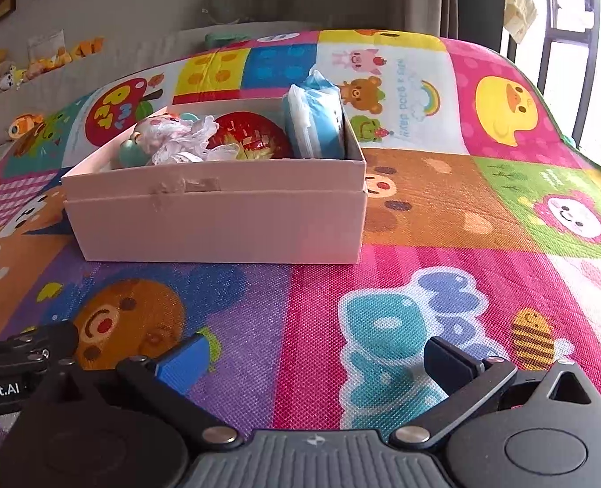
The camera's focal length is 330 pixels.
Query: what is distance of the point at (104, 310) to the camera
[centimeters]
Result: ~17.1 centimetres
Query: Check: the point at (430, 127) nearer than 80 centimetres to camera? Yes or no?
Result: Yes
Query: how far between the point at (104, 310) and the shiny red ball at (248, 136)
[centimeters]
Result: ~15.0 centimetres
Query: For the log: distance between the point at (440, 67) and the point at (596, 256)? [centimeters]
Result: ~33.1 centimetres
Query: How much distance separates the camera from the point at (368, 389)? [centimeters]
Result: ~13.3 centimetres
Query: In terms of depth, which comes first from the camera: the point at (304, 114) or the point at (440, 67)?
Result: The point at (304, 114)
Query: Quick one: depth of the shiny red ball at (248, 136)? [centimeters]
Result: ~22.0 centimetres
